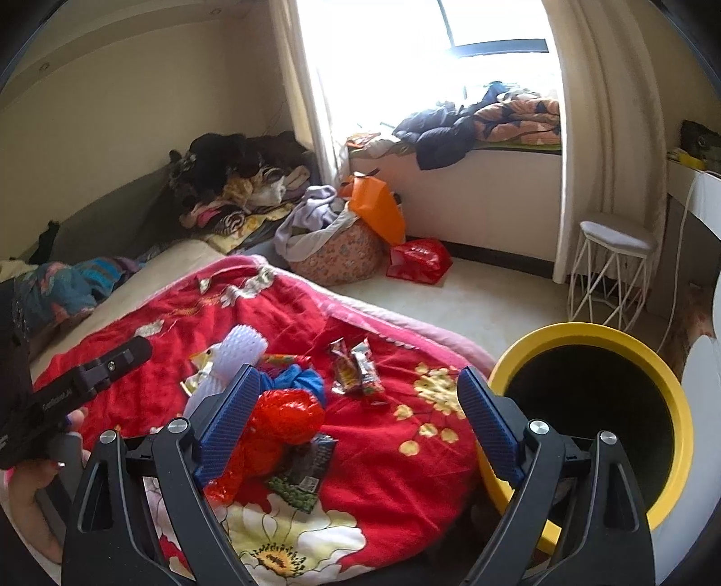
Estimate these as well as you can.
How far back from the lens is the red bag at (419,262)? (Unit: metres) A rough figure will do.

1.4 m

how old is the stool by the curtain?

Can't tell the stool's age from a photo.

Is the red bag at (419,262)'s width bigger than 0.7 m?

No

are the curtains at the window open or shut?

open

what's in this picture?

A bedroom seen past two gripper jaws, with wrappers and plastic bags on a red floral blanket, a yellow-rimmed bin to the right, and piles of clothes near a bright window.

